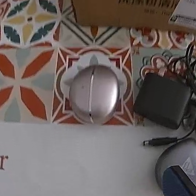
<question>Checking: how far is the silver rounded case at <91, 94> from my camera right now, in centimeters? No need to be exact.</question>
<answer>22 cm</answer>
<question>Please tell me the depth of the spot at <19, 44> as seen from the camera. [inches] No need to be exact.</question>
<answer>11 in</answer>
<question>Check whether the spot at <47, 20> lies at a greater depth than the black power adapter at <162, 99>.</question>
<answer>yes</answer>
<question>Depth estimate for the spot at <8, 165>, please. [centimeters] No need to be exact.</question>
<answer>22 cm</answer>
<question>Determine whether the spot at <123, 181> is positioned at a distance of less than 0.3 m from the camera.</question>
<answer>yes</answer>
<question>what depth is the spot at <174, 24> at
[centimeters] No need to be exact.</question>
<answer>25 cm</answer>
